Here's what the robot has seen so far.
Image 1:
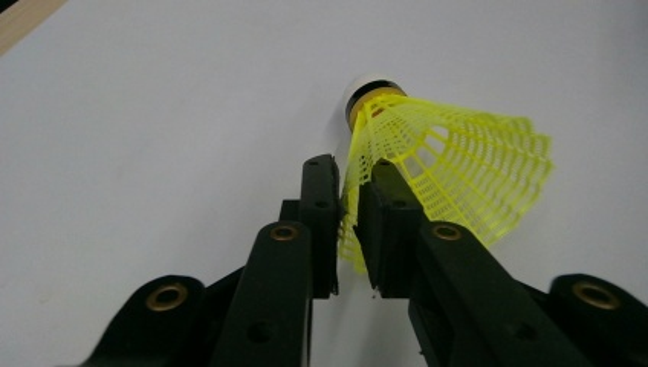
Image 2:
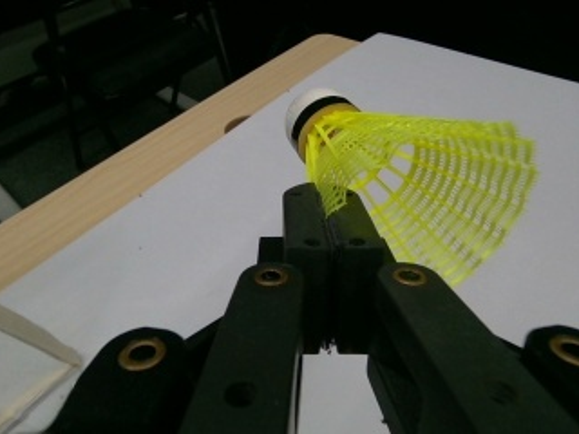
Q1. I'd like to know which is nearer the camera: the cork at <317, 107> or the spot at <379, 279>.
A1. The spot at <379, 279>

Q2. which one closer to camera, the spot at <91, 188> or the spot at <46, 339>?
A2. The spot at <46, 339>

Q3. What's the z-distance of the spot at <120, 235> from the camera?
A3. Approx. 308 millimetres

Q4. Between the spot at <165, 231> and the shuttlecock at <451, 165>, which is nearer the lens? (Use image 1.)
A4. The shuttlecock at <451, 165>

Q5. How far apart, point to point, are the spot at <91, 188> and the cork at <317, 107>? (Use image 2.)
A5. Approx. 329 millimetres

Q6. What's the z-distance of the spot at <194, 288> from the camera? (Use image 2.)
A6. Approx. 272 millimetres

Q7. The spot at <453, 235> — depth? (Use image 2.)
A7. Approx. 115 millimetres

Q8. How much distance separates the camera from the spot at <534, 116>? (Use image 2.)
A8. Approx. 385 millimetres

